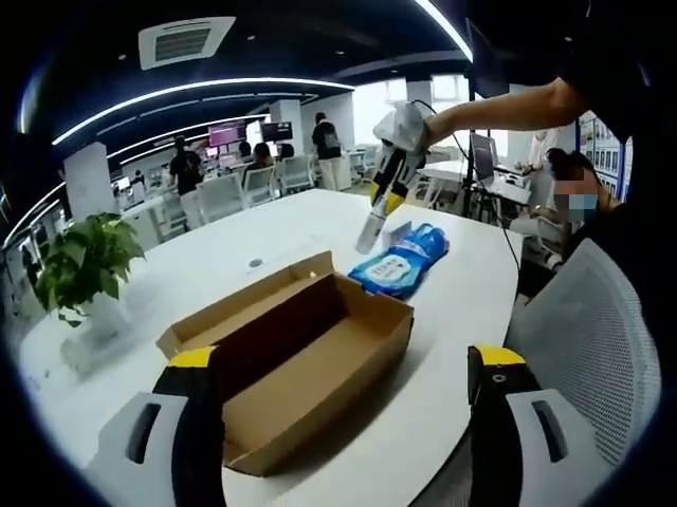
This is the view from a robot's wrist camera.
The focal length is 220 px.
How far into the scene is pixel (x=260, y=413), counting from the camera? approximately 22.6 centimetres
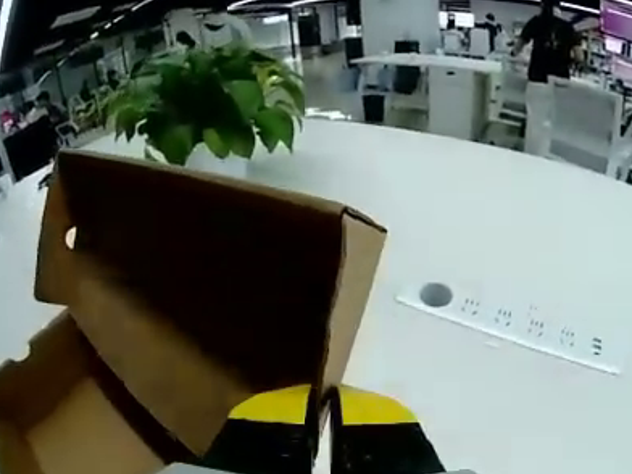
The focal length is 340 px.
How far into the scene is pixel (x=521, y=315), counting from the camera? approximately 33.7 centimetres
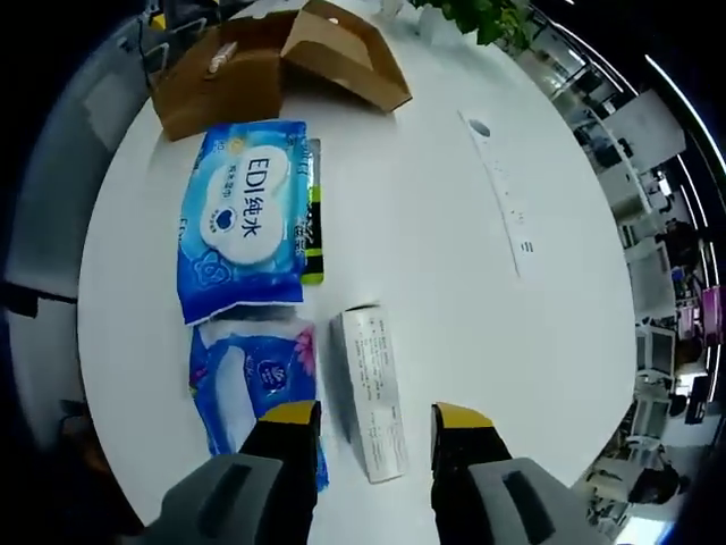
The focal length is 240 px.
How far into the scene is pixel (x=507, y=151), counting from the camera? approximately 30.5 centimetres
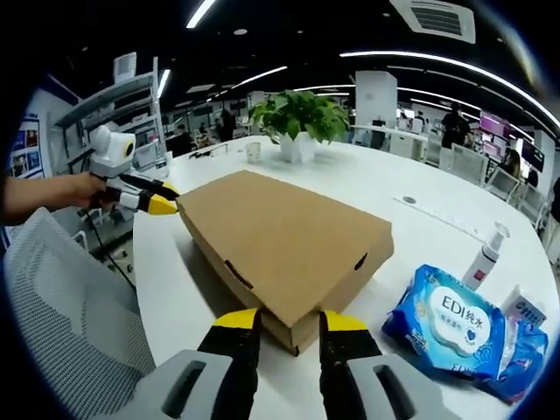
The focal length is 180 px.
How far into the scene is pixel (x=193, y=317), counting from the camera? approximately 19.0 centimetres
